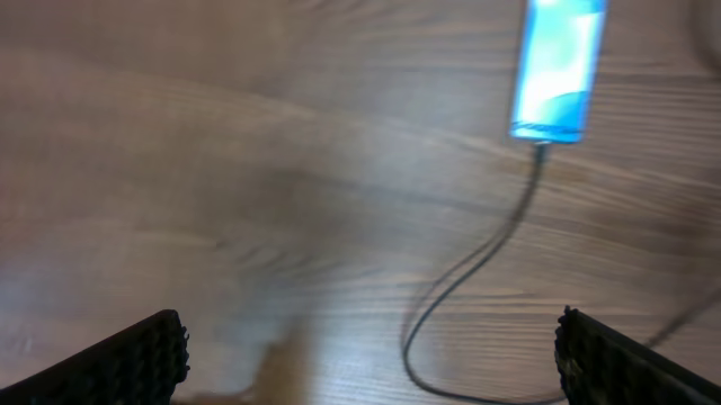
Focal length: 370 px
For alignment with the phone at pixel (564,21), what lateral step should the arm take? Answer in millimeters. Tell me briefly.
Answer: Relative to the jaws, the side-to-side position of the phone at pixel (564,21) is 215mm right.
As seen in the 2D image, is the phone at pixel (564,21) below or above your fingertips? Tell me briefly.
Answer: In the 2D image, the phone at pixel (564,21) is above the fingertips.
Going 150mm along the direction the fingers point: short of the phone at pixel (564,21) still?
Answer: yes
